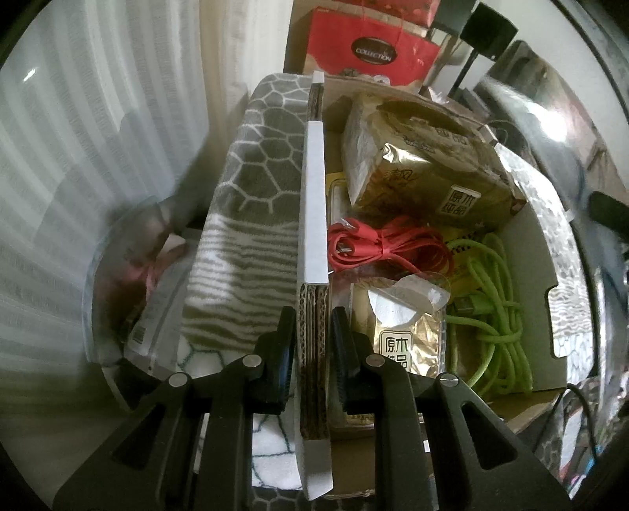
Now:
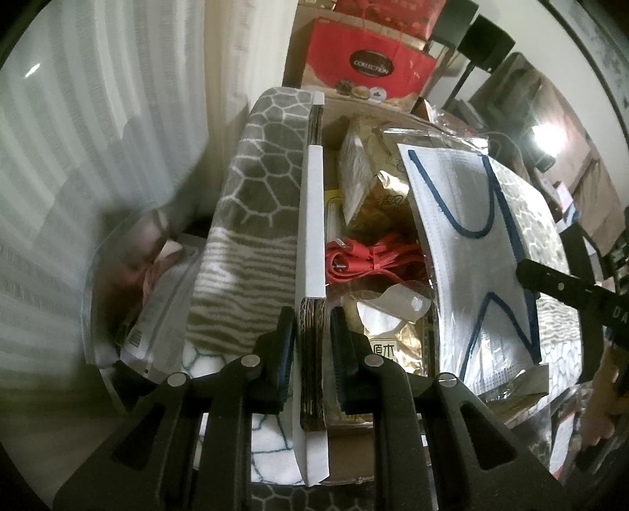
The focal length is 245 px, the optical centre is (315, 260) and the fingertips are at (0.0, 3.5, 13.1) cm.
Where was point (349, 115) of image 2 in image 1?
[351, 94]
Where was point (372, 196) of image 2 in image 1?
[379, 172]
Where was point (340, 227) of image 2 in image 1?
[345, 211]
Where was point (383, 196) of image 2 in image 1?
[391, 171]
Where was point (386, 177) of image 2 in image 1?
[392, 150]
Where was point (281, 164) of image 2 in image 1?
[282, 148]
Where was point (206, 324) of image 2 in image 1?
[202, 318]
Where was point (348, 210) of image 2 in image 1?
[353, 191]
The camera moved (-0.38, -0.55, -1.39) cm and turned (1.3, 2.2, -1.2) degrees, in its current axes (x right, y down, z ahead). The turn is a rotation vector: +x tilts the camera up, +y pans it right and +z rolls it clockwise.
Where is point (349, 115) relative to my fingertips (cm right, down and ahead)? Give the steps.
Match in image 1: (351, 94)
Lens distortion: too large to triangulate
Depth by eye ≈ 19.1 cm
Right of the camera ≈ 3.1 cm
Down from the camera ≈ -13.1 cm
From the fingertips = (right, down, depth) − fingertips = (3.1, -13.1, 19.1) − (0.0, 3.5, 13.1) = (3.1, -16.6, 6.0) cm
Between the fingers? no
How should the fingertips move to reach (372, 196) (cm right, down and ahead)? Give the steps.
Match in image 1: (379, 172)
Lens distortion: too large to triangulate
Depth by eye ≈ 14.6 cm
Right of the camera ≈ 3.6 cm
Down from the camera ≈ -4.0 cm
From the fingertips = (right, down, depth) − fingertips = (3.6, -4.0, 14.6) − (0.0, 3.5, 13.1) = (3.6, -7.5, 1.5) cm
Between the fingers? no
